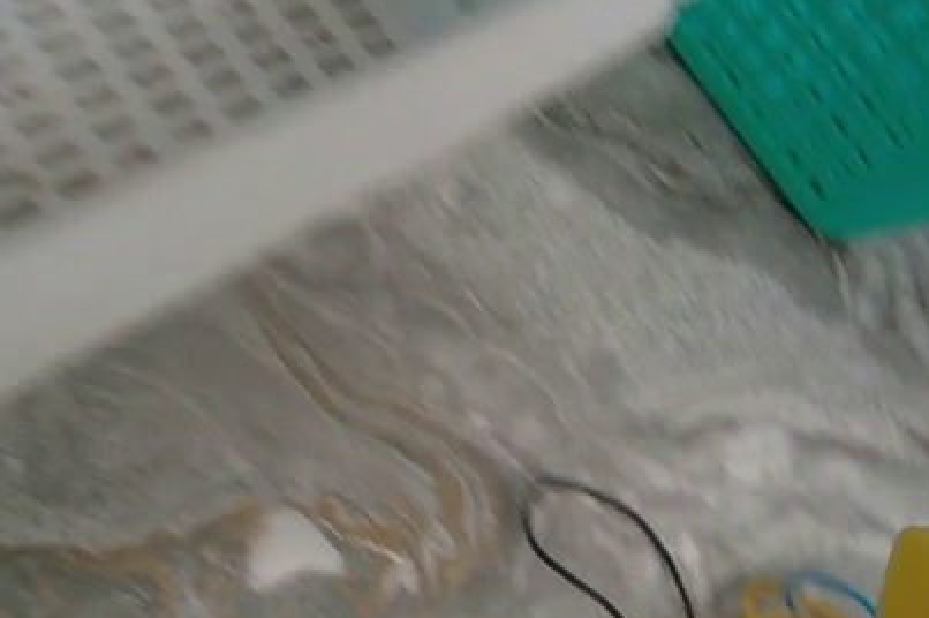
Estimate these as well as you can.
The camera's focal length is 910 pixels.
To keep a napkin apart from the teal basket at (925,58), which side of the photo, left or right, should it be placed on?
Left
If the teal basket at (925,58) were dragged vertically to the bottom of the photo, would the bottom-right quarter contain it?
Yes
